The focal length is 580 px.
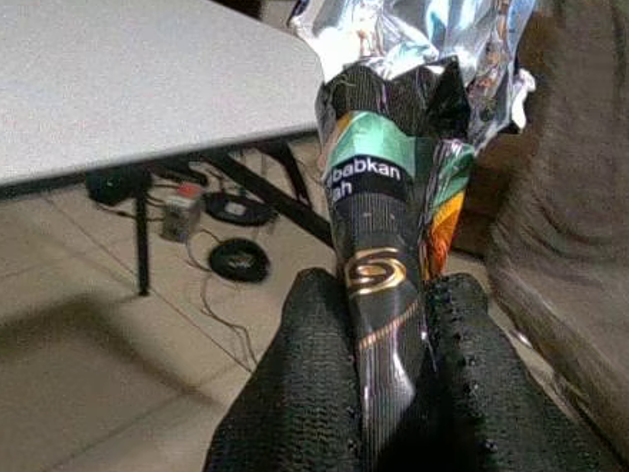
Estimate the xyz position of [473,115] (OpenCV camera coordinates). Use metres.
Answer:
(0.033, -0.025, 0.119)

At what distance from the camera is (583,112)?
91.2 cm

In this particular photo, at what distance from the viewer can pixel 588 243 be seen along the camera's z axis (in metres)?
0.989

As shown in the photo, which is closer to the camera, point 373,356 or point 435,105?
point 373,356

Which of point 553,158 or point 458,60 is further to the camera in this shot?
point 553,158

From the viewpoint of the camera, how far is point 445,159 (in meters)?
0.115

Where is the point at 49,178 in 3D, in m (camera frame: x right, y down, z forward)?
(-0.184, -0.040, 0.412)

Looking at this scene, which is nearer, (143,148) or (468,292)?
(468,292)

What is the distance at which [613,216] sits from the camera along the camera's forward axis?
0.990 meters

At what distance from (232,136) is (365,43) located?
414 mm

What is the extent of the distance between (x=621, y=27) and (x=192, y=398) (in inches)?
38.86

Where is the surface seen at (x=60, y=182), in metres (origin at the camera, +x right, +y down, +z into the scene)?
(-0.179, -0.038, 0.420)

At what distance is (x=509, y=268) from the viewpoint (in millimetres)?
961

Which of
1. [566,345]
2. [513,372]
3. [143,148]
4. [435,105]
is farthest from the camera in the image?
[566,345]

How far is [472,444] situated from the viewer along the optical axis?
0.060 meters

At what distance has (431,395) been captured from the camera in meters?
0.071

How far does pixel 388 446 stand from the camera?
6.7 centimetres

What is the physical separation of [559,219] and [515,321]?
187 millimetres

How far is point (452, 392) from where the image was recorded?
0.066 metres

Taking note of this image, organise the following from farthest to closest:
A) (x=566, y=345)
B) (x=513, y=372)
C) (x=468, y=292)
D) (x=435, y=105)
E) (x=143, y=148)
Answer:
1. (x=566, y=345)
2. (x=143, y=148)
3. (x=435, y=105)
4. (x=468, y=292)
5. (x=513, y=372)

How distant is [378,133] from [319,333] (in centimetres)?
4.4

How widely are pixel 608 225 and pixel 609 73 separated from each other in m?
0.255

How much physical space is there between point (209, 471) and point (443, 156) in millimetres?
77
